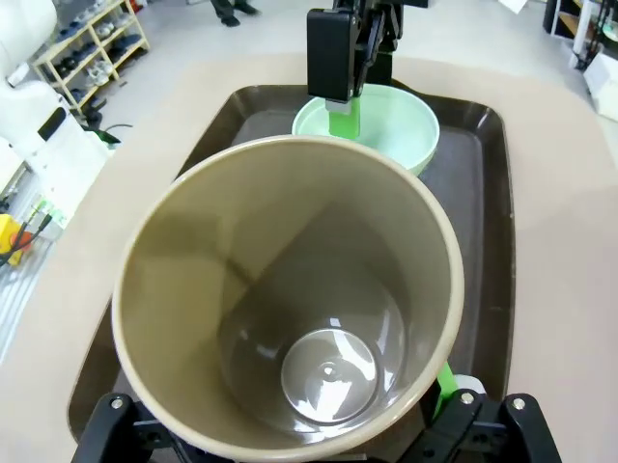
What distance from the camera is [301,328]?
6.95 inches

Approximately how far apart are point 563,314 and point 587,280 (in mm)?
43

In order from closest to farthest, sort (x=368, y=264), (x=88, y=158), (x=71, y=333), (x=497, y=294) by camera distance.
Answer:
(x=368, y=264) < (x=497, y=294) < (x=71, y=333) < (x=88, y=158)

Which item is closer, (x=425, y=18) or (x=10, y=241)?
(x=10, y=241)

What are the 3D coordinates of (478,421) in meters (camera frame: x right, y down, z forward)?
(0.048, 0.053, 0.085)

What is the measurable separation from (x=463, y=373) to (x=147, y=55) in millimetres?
3266

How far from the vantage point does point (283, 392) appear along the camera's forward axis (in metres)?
0.166

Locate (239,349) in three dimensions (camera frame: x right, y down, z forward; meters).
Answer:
(-0.033, 0.049, 0.150)

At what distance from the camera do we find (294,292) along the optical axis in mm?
165

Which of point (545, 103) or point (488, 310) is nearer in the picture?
point (488, 310)

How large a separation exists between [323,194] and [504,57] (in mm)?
2378

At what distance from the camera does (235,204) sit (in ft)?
0.419

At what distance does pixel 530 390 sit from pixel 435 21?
106.49 inches

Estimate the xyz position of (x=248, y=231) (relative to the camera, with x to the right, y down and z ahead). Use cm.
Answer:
(-2.6, -0.4, 13.7)

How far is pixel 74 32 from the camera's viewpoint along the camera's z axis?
1.820 meters

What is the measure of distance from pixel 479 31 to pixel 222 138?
252.9cm

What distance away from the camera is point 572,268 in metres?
0.231

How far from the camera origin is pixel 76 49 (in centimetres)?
204.9

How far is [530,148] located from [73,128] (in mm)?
626

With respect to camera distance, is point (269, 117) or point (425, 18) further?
point (425, 18)

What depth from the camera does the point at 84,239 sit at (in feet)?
1.059

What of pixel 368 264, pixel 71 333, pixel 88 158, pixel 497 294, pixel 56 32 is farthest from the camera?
pixel 56 32

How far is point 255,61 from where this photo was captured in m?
0.455
